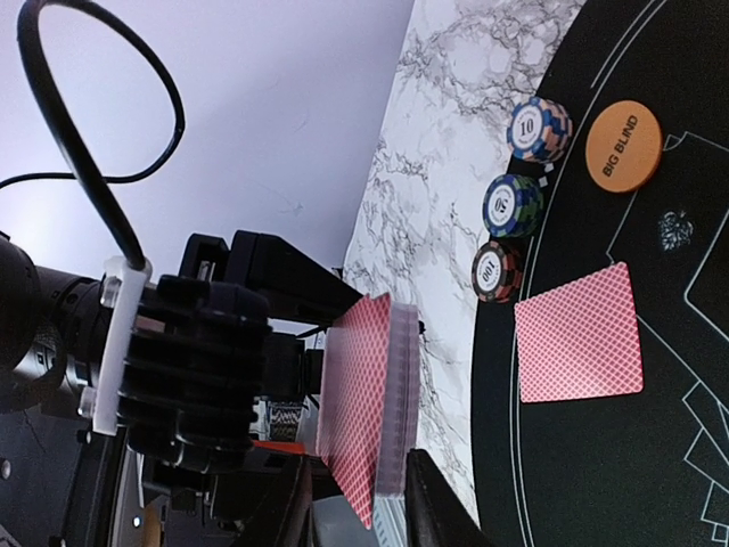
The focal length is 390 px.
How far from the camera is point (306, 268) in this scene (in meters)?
0.15

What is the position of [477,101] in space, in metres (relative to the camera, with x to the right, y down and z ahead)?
(0.104, -0.143, 0.302)

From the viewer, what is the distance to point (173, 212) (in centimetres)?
60.3

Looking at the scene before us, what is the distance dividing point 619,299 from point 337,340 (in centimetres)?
13.7

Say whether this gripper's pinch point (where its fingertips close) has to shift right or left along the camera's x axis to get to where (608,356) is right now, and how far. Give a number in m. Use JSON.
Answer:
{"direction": "right", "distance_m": 0.124}

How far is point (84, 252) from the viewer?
0.61 meters

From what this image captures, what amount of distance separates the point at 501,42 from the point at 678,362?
0.876 ft

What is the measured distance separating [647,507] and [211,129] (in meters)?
0.63

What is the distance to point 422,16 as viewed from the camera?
41.9cm

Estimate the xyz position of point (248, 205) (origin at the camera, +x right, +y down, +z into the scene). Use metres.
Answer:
(-0.174, -0.106, 0.620)

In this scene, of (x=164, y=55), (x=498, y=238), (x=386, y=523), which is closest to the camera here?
(x=498, y=238)

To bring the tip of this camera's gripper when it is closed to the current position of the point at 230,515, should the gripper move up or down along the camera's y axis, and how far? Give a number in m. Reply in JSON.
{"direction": "down", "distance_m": 0.035}

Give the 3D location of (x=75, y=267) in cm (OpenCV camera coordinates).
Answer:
(-53.6, -0.6, 62.3)

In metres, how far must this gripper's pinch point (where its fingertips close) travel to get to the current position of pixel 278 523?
0.04

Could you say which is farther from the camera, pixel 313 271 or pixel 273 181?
pixel 273 181

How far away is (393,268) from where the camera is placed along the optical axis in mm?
444

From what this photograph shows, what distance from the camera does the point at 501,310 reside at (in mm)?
250

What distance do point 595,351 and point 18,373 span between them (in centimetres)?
26.5

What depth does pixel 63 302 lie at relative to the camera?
0.13 m

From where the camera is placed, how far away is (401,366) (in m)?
0.11

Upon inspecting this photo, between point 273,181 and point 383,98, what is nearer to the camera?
point 383,98

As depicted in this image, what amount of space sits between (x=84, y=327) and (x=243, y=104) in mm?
480

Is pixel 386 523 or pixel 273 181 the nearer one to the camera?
pixel 386 523

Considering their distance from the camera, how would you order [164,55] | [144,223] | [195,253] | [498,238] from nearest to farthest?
1. [195,253]
2. [498,238]
3. [164,55]
4. [144,223]

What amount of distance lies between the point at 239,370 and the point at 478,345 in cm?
23.7

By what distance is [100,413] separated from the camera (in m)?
0.06

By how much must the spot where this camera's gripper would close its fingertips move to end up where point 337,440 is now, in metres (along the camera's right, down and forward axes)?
(-0.008, 0.011, 0.042)
